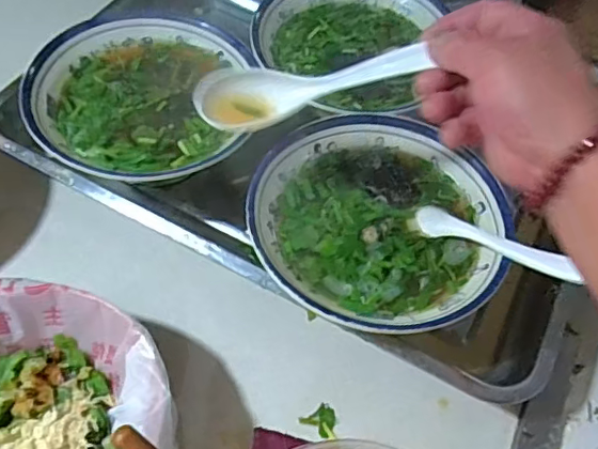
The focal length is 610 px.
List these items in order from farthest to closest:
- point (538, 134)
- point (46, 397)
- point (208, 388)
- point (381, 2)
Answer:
1. point (381, 2)
2. point (208, 388)
3. point (46, 397)
4. point (538, 134)

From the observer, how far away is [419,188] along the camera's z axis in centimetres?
48.9

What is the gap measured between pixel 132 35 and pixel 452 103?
33.5 centimetres

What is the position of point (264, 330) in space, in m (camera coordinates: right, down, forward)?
(-0.027, 0.083, 0.479)

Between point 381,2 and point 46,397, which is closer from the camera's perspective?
point 46,397

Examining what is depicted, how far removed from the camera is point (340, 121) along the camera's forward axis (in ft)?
1.693

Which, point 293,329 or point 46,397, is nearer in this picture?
point 46,397

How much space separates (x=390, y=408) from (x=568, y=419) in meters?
0.133

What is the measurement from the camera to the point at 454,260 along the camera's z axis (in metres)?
0.452

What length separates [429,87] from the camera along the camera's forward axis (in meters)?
0.366

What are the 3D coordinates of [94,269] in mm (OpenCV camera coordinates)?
(-167, 37, 501)

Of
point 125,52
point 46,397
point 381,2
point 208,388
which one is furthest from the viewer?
point 381,2

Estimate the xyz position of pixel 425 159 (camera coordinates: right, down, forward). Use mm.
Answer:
(104, -53, 504)

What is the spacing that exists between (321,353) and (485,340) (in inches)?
5.09

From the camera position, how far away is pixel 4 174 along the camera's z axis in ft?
1.727

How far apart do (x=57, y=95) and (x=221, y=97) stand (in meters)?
0.194

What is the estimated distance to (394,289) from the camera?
1.427ft

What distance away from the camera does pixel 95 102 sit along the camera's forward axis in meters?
0.523

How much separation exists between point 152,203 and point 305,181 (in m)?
0.143

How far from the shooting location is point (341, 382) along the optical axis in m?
0.460

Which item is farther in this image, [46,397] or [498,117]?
[46,397]

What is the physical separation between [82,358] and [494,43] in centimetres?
33.3

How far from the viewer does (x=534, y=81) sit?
31.1 centimetres
